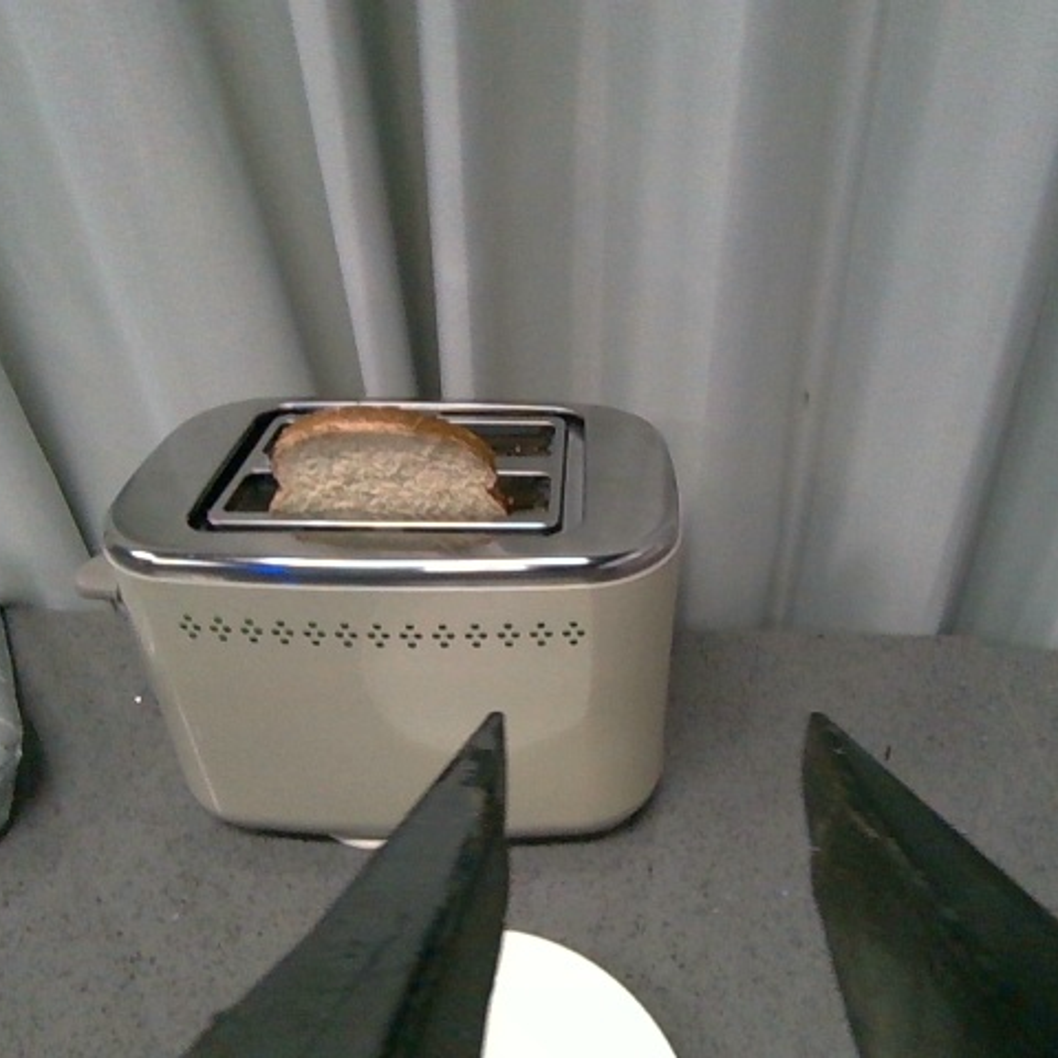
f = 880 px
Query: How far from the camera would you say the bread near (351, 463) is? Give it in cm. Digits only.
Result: 37
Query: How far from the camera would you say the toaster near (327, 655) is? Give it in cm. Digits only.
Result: 37
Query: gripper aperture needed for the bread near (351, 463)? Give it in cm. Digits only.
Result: 5
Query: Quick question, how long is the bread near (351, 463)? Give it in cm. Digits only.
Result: 9
